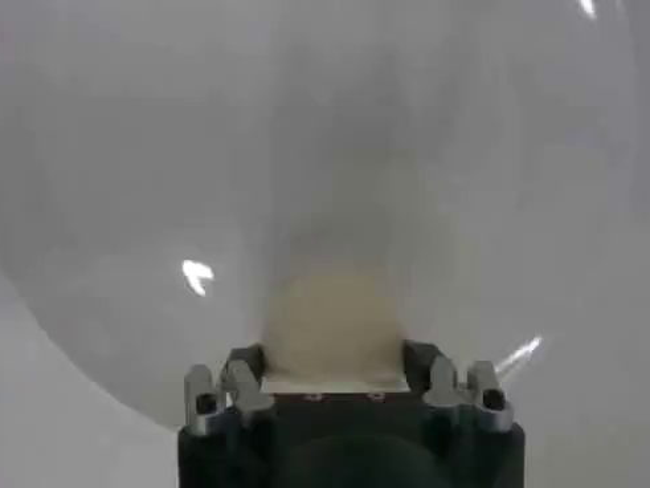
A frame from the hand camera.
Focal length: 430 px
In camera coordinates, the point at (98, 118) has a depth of 7.8 in.
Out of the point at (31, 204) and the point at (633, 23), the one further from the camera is the point at (633, 23).
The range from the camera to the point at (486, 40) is 8.4 in.
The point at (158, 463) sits 9.7 in from the camera.
